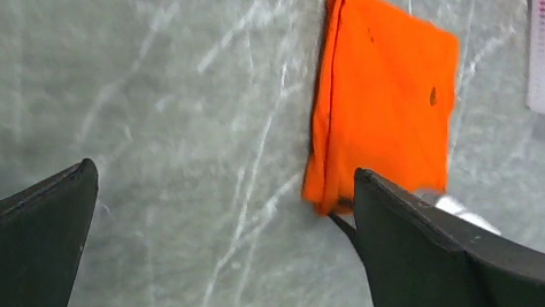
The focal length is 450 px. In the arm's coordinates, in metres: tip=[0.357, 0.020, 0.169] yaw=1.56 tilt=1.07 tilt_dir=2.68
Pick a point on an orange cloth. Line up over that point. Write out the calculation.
Orange cloth: at (384, 102)
Going straight down, the gripper lands at: (70, 155)
Error right in the picture ≈ 0.282 m
Error up in the picture ≈ 0.046 m
Picture right, in the arm's axes = (cos(yaw), sin(yaw)) = (cos(1.56), sin(1.56)) = (0.011, 1.000)
Picture up, in the arm's axes = (-sin(yaw), cos(yaw)) = (-1.000, 0.011)
Move = error right × picture right + error up × picture up = 0.282 × (0.011, 1.000) + 0.046 × (-1.000, 0.011) = (-0.043, 0.283) m
Target = tip + move = (0.357, 0.020) + (-0.043, 0.283) = (0.314, 0.303) m
Distance to move = √((-0.043)² + 0.283²) = 0.286 m
Lined up to begin with (within 0.02 m)? 0.286 ≥ 0.02, so no
